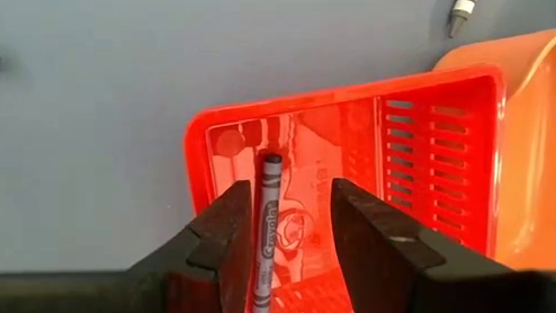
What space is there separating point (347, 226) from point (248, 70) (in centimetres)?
8.9

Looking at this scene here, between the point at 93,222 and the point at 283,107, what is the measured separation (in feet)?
0.32

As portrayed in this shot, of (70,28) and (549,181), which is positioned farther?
(549,181)

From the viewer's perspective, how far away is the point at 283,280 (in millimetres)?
189

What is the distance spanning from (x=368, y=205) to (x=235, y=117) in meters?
0.04

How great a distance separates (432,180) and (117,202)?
13.6 cm

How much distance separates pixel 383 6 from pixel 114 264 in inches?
6.67

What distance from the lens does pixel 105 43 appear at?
0.13 meters

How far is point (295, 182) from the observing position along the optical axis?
176mm

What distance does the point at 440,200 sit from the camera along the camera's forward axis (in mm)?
165

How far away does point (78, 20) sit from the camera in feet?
0.42

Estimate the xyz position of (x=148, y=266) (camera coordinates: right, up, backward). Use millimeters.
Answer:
(-22, -18, -61)

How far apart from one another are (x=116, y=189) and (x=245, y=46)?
0.08 meters

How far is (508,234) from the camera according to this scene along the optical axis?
23.9 cm

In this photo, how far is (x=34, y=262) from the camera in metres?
0.14

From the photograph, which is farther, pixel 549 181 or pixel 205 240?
pixel 549 181

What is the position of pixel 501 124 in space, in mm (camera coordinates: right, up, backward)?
(80, 12, -136)

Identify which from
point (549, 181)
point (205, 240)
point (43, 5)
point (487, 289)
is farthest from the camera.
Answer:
point (549, 181)

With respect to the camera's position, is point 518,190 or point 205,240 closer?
point 205,240

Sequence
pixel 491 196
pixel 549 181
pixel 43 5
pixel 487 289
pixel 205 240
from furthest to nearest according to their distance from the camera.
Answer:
1. pixel 549 181
2. pixel 491 196
3. pixel 43 5
4. pixel 205 240
5. pixel 487 289

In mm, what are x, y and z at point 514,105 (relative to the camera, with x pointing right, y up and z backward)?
(134, 29, -214)

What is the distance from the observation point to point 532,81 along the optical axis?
213 mm

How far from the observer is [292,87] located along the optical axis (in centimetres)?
16.6
